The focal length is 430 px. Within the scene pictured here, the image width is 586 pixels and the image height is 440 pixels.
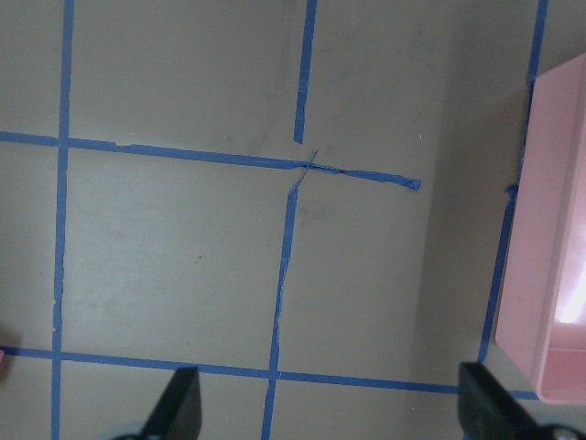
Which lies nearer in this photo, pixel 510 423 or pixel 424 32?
pixel 510 423

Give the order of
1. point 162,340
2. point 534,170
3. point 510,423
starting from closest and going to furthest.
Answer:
point 510,423, point 534,170, point 162,340

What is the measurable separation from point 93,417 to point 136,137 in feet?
1.06

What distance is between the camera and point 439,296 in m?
0.47

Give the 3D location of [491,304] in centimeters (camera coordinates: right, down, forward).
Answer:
(22.1, 9.3, 47.6)

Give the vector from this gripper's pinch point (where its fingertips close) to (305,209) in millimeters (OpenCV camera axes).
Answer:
(0, -71, 297)

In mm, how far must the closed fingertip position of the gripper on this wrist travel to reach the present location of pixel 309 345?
330

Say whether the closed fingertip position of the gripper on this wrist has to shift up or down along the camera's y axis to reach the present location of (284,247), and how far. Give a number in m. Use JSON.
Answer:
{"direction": "up", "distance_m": 0.029}

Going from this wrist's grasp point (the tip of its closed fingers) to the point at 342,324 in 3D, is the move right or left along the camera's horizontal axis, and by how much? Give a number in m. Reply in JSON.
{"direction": "right", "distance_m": 0.042}

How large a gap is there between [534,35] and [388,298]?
31.2 cm

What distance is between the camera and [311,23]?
428 millimetres

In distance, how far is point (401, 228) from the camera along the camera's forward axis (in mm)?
462

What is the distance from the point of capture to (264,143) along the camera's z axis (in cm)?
44.6

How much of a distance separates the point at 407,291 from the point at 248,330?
0.601ft

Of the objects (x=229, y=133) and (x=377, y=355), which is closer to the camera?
(x=229, y=133)

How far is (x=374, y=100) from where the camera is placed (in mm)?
440

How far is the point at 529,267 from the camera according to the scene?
1.373 feet

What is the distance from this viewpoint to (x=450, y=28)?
16.95 inches

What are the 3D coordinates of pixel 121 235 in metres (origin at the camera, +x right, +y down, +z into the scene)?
(-0.186, 0.015, 0.458)

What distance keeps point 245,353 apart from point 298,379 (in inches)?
2.68

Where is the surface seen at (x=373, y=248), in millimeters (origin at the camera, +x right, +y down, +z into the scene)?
(86, 30, 465)

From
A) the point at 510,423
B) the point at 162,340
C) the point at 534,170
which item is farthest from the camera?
the point at 162,340

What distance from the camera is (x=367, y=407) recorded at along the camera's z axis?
1.618ft

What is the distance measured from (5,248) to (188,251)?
0.20 m

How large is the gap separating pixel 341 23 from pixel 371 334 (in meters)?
0.33

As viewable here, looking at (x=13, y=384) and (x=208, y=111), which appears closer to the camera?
(x=208, y=111)

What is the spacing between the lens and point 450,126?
0.45 metres
